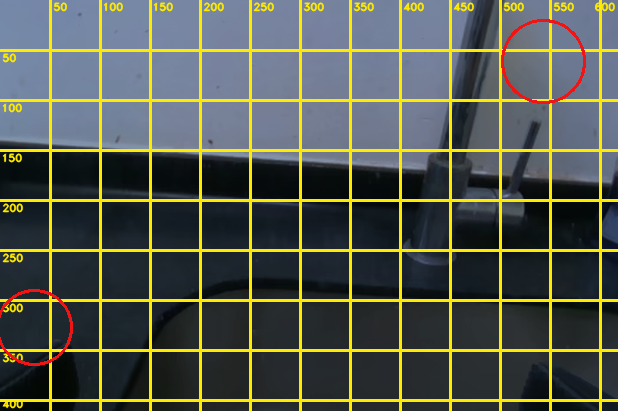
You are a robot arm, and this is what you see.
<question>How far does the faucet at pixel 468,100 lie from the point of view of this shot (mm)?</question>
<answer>359</answer>
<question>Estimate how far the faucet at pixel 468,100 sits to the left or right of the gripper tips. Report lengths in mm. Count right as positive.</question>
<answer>127</answer>
